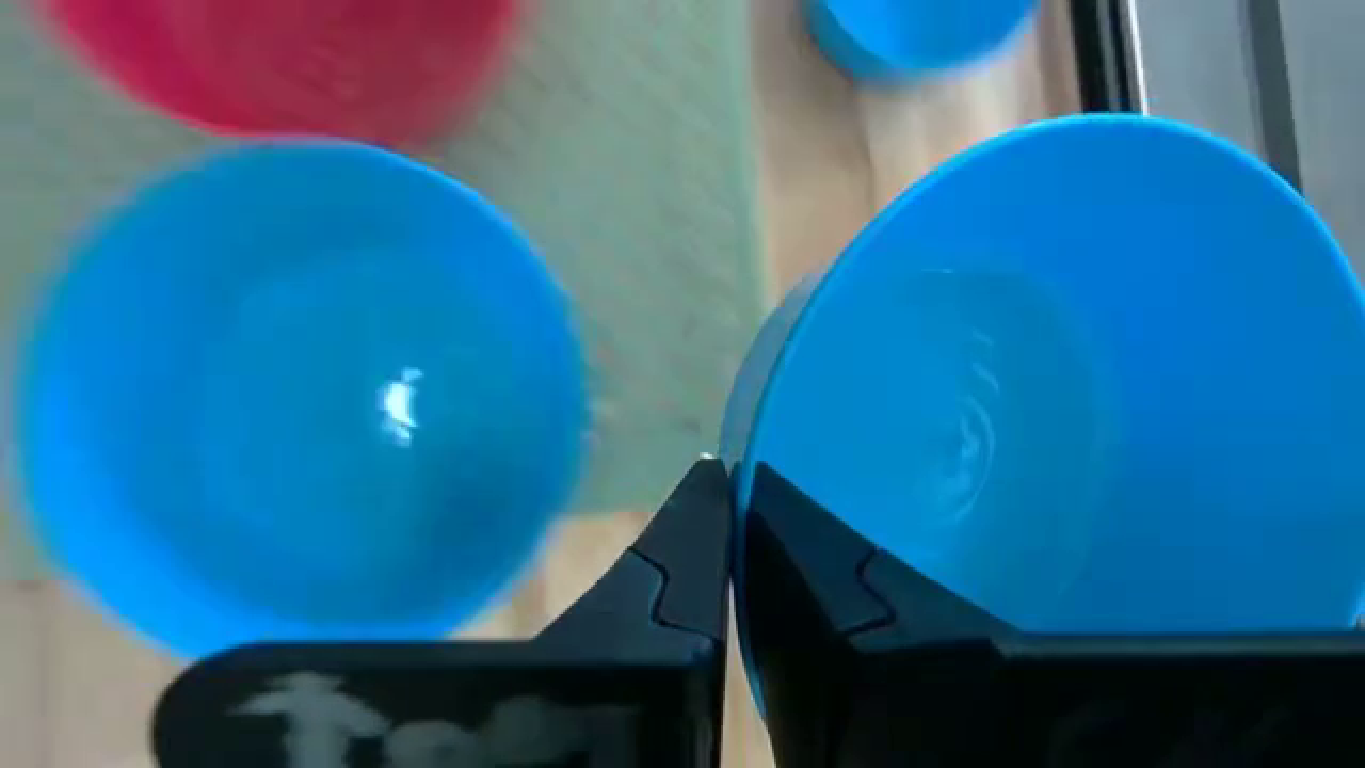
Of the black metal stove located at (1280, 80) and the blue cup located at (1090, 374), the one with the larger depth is the black metal stove.
